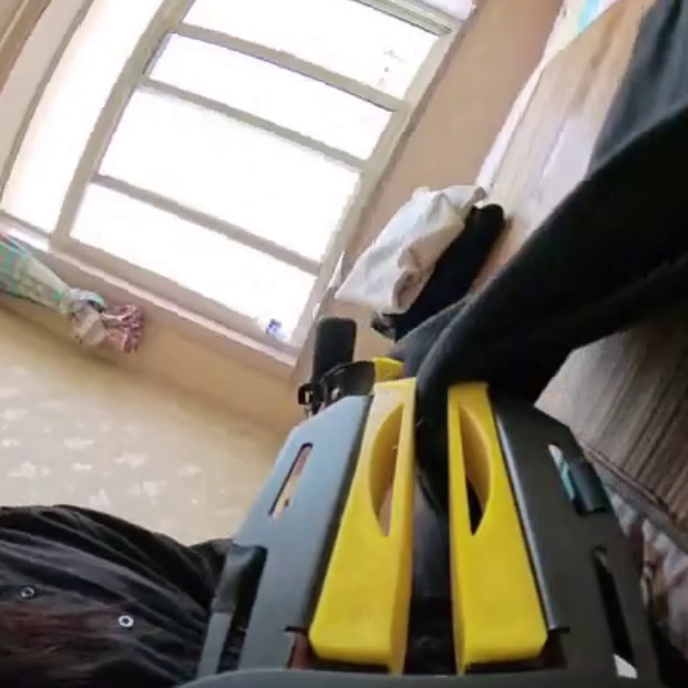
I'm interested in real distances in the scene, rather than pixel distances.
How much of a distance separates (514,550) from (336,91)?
1921mm

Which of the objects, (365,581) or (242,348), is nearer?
(365,581)

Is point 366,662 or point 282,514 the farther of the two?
point 282,514

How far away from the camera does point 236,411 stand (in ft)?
6.061

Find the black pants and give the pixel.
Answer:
(684, 163)

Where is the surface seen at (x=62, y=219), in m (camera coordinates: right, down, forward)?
(-1.347, -0.605, 1.813)

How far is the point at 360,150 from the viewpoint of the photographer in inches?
66.35

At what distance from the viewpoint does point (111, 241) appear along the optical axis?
71.82 inches

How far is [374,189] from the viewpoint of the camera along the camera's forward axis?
161.2 cm

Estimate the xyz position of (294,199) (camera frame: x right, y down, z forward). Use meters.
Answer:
(-0.211, -0.590, 1.746)

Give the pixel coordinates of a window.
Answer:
(224, 117)

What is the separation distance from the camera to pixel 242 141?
1718 mm

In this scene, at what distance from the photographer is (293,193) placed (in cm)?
174.2

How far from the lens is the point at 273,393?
5.953ft

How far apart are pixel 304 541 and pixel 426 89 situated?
1770 mm

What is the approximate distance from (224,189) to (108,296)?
2.222 ft

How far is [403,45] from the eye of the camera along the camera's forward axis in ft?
5.263

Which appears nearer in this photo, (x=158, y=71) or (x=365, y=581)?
(x=365, y=581)

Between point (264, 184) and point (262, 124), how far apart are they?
9.94 inches
